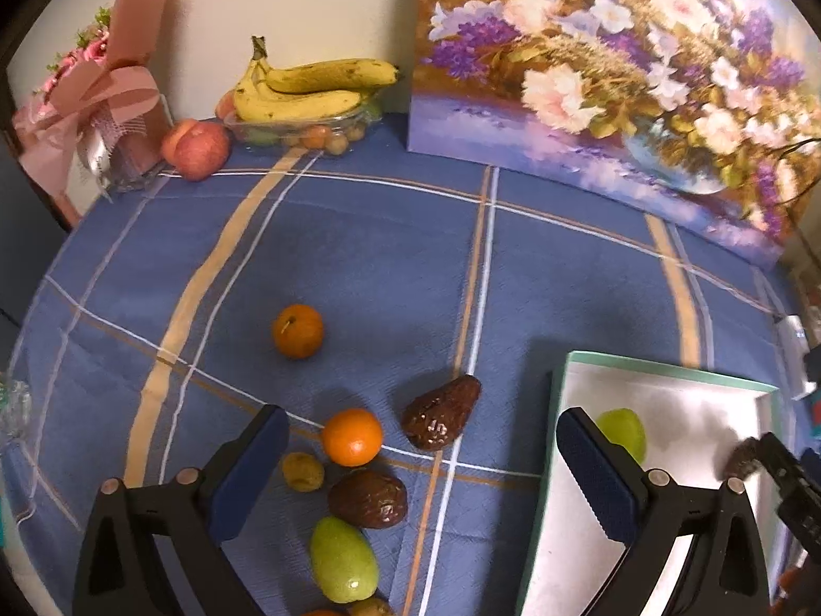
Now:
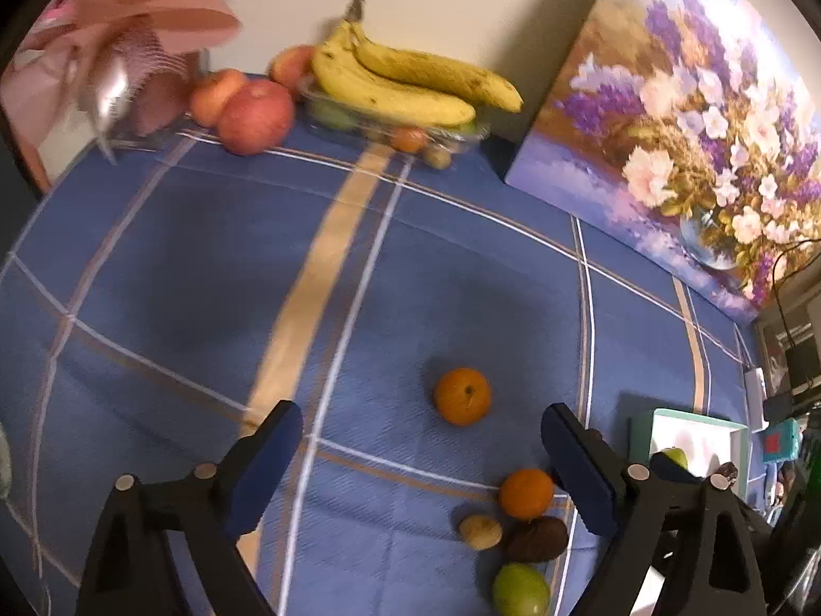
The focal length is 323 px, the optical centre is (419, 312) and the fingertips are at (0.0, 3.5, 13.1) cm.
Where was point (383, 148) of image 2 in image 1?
[298, 150]
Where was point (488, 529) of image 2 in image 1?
[309, 469]
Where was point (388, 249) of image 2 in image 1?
[271, 225]
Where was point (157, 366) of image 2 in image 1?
[120, 327]
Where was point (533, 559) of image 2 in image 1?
[356, 519]
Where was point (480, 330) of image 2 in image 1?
[337, 277]
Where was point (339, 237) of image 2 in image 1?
[240, 223]
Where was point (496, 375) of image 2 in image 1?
[348, 317]
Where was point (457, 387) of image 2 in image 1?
[283, 319]
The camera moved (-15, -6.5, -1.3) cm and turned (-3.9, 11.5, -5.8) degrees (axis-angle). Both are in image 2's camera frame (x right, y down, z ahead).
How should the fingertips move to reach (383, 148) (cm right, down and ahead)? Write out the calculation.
Same point in image 1: (298, 150)
Lens distortion: too large to triangulate
Estimated depth ≈ 29.7 cm
Right of the camera ≈ -3.7 cm
Down from the camera ≈ -16.6 cm
From the fingertips = (right, down, depth) − fingertips = (-3.7, -16.6, 29.7) − (0.0, 3.5, 13.1) = (-3.7, -20.1, 16.6) cm
Between the fingers? no
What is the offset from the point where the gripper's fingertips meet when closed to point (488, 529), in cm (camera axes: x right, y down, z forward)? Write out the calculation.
Same point in image 1: (309, 469)
Lens distortion: too large to triangulate
Estimated depth ≈ 16.3 cm
Right of the camera ≈ 4.3 cm
Down from the camera ≈ 13.4 cm
From the fingertips = (right, down, depth) − fingertips = (4.3, 13.4, 16.3) − (0.0, 3.5, 13.1) = (4.3, 9.9, 3.2) cm
Between the fingers? no
